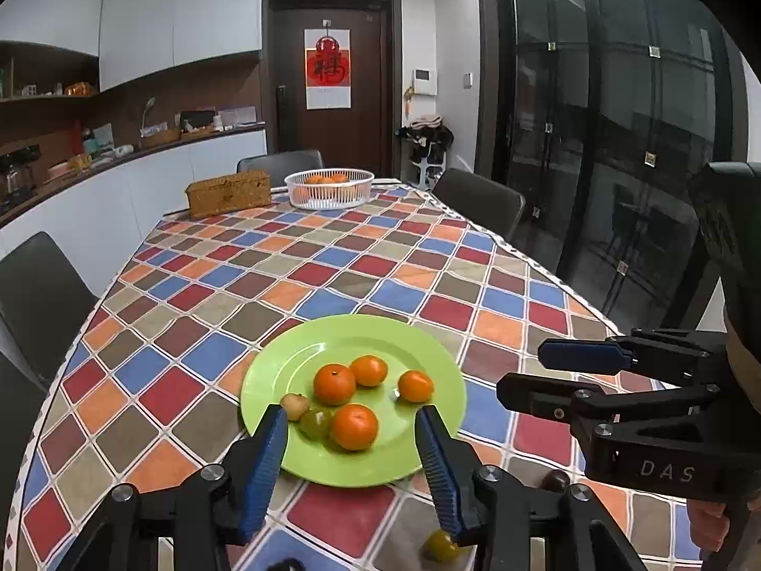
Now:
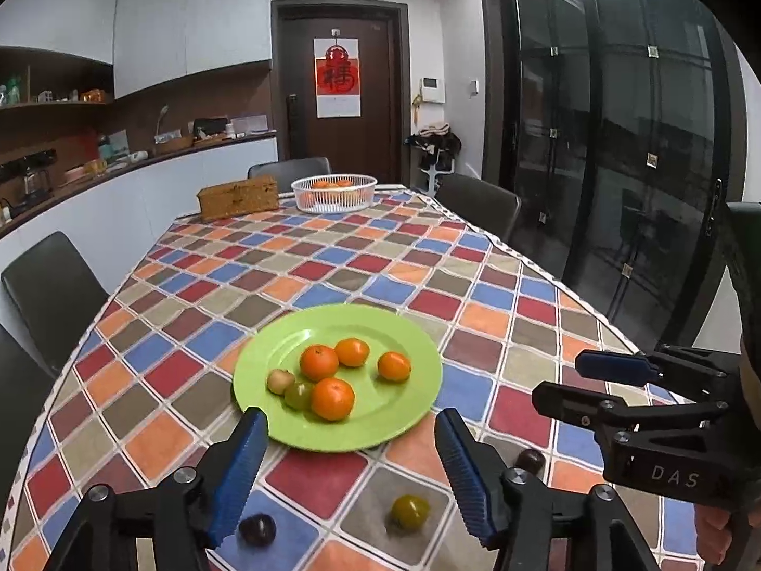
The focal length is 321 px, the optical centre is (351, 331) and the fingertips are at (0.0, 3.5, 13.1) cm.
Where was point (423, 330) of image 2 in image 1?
[439, 343]
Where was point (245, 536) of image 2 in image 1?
out of view
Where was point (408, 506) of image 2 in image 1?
[443, 539]
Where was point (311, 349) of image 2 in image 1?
[326, 369]
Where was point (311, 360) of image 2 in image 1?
[326, 382]
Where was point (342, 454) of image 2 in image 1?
[368, 488]
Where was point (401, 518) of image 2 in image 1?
[436, 551]
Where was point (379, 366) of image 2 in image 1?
[400, 386]
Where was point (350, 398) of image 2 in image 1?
[374, 426]
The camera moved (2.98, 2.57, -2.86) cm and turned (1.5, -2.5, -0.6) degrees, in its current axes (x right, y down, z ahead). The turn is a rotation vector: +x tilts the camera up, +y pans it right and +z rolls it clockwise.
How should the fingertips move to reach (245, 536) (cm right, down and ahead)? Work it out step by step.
Match in image 1: out of view, so can't triangulate
Depth by eye: about 18.7 cm
Right of the camera: about -7.6 cm
Down from the camera: about 14.7 cm
From the fingertips = (right, down, depth) - fingertips = (-7.6, 14.7, 18.7) - (0.0, 3.5, 13.1) = (-7.6, 11.2, 5.6) cm
Between the fingers? no
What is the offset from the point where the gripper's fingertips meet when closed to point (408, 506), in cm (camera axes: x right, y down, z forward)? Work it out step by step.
Match in image 1: (443, 539)
Lens distortion: too large to triangulate
Depth by eye: about 20.1 cm
Right of the camera: about 4.1 cm
Down from the camera: about 12.4 cm
From the fingertips = (right, down, depth) - fingertips = (4.1, 12.4, 20.1) - (0.0, 3.5, 13.1) = (4.1, 8.9, 7.0) cm
Between the fingers? no
